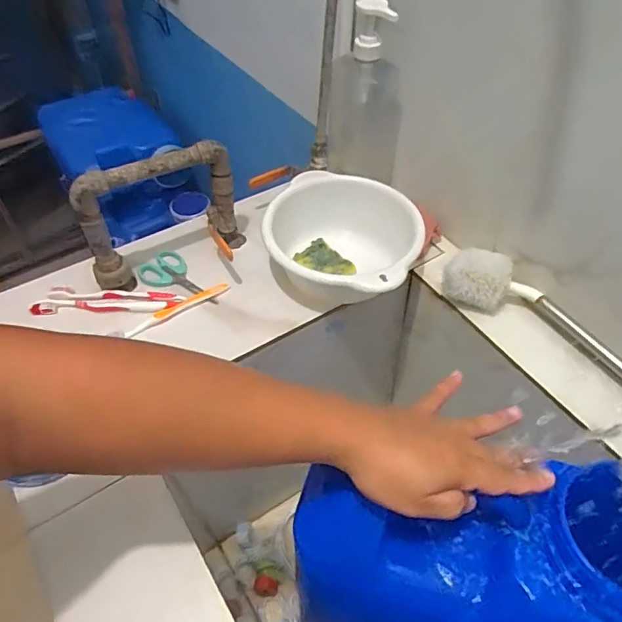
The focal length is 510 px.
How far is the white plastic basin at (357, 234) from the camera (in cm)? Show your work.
Edge pixels: (262, 237), (425, 237)
Real size: about 22.0 cm
Size in pixels = 425 - 262 = 163 px
Distance from the camera = focal length * real size / size in pixels = 510 * 22.0 / 163 = 68.8 cm
